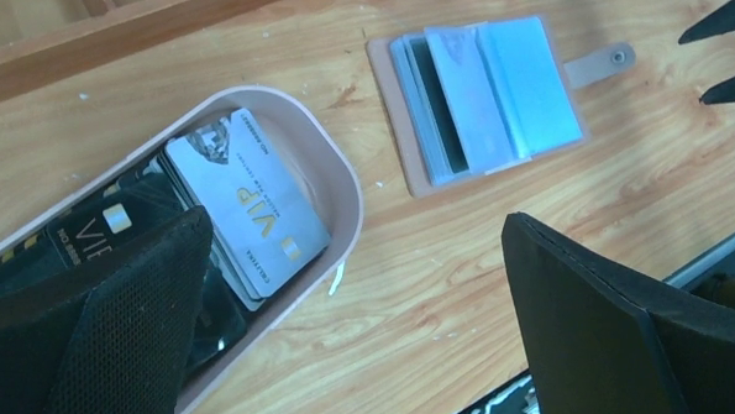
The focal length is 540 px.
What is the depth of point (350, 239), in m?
0.273
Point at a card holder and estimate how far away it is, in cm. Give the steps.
Location: (476, 83)
Opposite edges: (492, 22), (533, 158)
Span in the image = √((533 − 492)² + (158 − 22)²) = 142 px
Physical span ≈ 9.9 cm
Depth = focal length × physical span / span in the image = 540 × 9.9 / 142 = 37.6 cm
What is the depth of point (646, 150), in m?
0.439
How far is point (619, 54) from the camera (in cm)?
39.8
